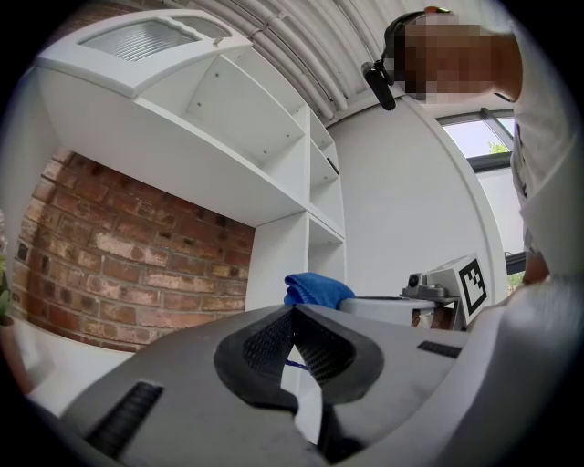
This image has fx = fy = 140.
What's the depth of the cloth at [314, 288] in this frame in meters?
Depth: 0.140 meters.

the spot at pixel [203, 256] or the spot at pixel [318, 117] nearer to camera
Going with the spot at pixel [203, 256].

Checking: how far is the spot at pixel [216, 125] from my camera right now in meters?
Somewhere near 0.403 meters.

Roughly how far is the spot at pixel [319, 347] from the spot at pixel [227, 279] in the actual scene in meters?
That's roughly 0.479 meters.

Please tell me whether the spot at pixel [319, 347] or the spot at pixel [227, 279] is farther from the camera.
The spot at pixel [227, 279] is more distant.

